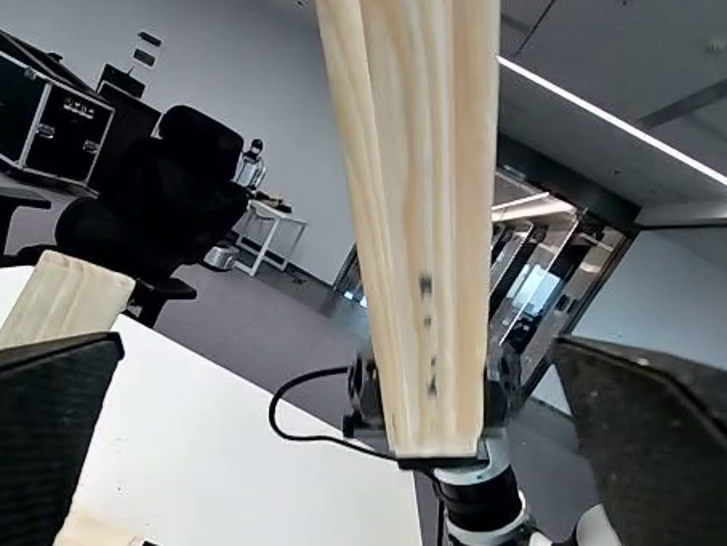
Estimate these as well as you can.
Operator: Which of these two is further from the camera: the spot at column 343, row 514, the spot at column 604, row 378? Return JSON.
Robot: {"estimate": "spot at column 343, row 514"}
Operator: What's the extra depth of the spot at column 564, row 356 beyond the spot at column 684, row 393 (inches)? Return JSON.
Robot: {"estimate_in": 1.0}
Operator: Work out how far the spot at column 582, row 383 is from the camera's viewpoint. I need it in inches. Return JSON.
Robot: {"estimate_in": 3.3}
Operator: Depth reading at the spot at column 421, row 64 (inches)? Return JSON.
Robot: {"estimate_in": 4.4}
